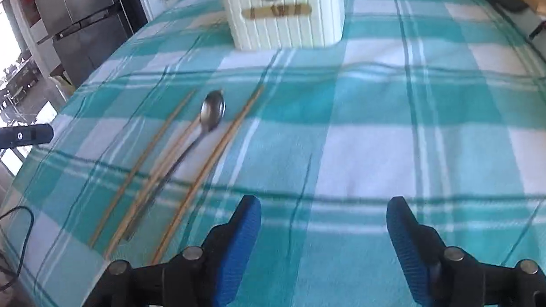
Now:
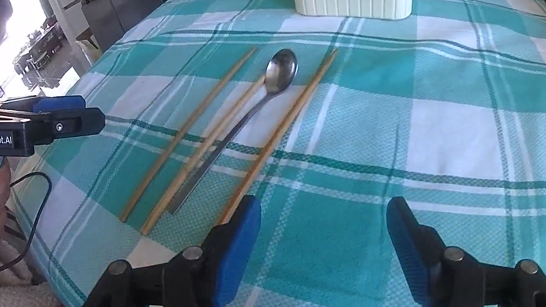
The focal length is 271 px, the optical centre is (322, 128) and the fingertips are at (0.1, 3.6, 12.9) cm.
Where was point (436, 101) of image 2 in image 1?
[352, 126]
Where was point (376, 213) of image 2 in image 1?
[285, 234]
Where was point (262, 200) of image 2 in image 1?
[192, 226]
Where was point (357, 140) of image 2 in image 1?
[272, 169]
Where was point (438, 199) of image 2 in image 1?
[345, 220]
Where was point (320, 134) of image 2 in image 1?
[241, 166]
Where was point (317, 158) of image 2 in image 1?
[238, 188]
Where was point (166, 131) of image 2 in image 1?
[122, 170]
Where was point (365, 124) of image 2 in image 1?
[282, 155]
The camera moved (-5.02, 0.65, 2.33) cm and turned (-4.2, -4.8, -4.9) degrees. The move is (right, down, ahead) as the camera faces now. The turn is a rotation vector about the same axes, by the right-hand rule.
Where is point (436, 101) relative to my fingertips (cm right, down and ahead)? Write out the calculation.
Same point in image 1: (352, 126)
Lens distortion: too large to triangulate
Depth by eye ≈ 22.0 cm
Right of the camera ≈ 9.9 cm
Down from the camera ≈ -2.4 cm
Offset = (right, down, depth) - fingertips = (9.9, -2.4, 22.0) - (0.1, 3.6, 12.9) = (9.8, -6.0, 9.1) cm
Is that point where the fingertips would close? no
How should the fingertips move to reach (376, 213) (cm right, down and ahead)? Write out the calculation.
Same point in image 1: (285, 234)
Lens distortion: too large to triangulate
Depth by eye ≈ 16.1 cm
Right of the camera ≈ 3.4 cm
Down from the camera ≈ 5.3 cm
Offset = (right, down, depth) - fingertips = (3.4, 5.3, 16.1) - (0.1, 3.6, 12.9) = (3.3, 1.7, 3.2) cm
Is that point where the fingertips would close? no
